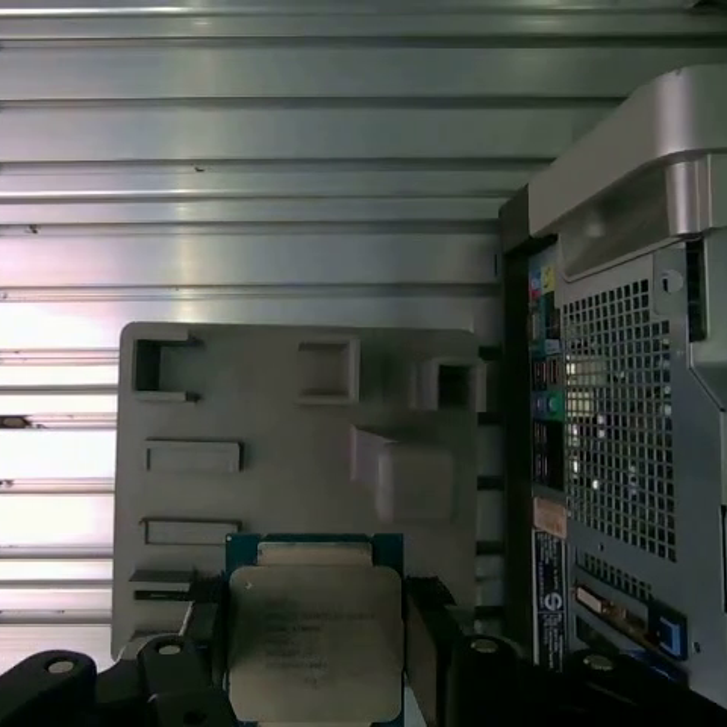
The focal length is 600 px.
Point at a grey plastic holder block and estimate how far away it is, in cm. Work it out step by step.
Position in the image: (258, 455)
Edges: (115, 486), (474, 494)
Span in pixels = sqrt((474 - 115)^2 + (494 - 486)^2) = 359 px
Physical span ≈ 21.6 cm
Depth = focal length * physical span / span in pixels = 600 * 21.6 / 359 = 36.1 cm
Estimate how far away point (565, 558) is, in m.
0.317
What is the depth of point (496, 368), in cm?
36.7
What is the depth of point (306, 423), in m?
0.360
